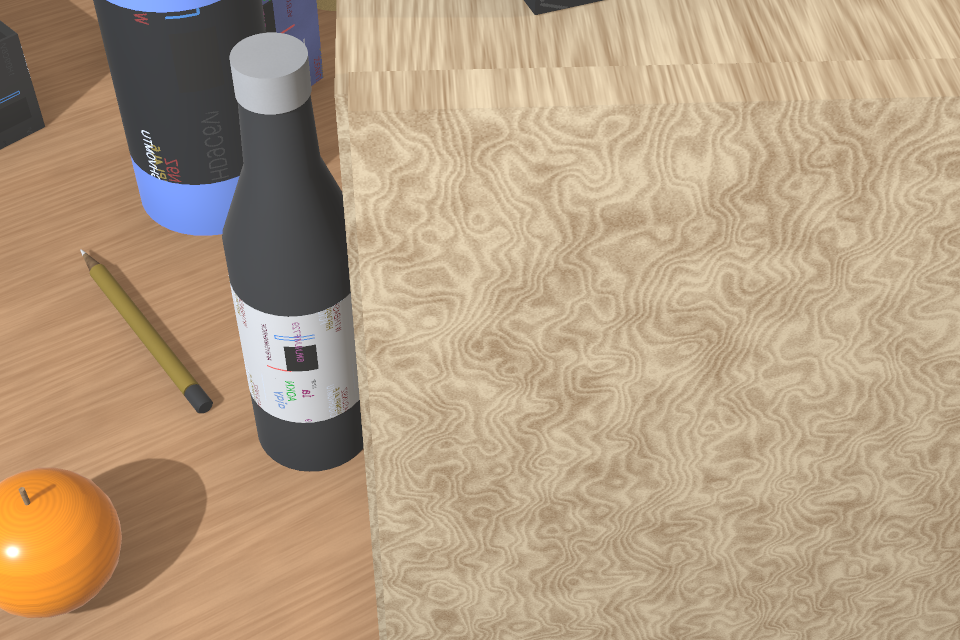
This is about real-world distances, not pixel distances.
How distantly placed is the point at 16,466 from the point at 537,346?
36.3 cm

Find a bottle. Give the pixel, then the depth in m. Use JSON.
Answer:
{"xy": [290, 265], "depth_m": 0.532}

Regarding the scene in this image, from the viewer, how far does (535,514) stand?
44.8 cm

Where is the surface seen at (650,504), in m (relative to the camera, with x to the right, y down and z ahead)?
(0.060, 0.065, 0.448)

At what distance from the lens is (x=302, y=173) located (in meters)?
0.52

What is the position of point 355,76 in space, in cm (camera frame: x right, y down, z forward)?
(-3.2, -6.2, 32.2)

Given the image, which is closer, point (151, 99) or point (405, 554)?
point (405, 554)

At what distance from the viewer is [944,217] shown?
352mm

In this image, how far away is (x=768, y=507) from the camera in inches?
17.87

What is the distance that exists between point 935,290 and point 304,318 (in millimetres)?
278

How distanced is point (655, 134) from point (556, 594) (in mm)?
227

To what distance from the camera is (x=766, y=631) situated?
1.713ft

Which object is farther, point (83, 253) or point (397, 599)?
point (83, 253)

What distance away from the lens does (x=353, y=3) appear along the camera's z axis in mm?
345

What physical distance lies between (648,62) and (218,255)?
45.7cm

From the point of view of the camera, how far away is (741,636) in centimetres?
52.4

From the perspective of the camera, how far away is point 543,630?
1.673 ft
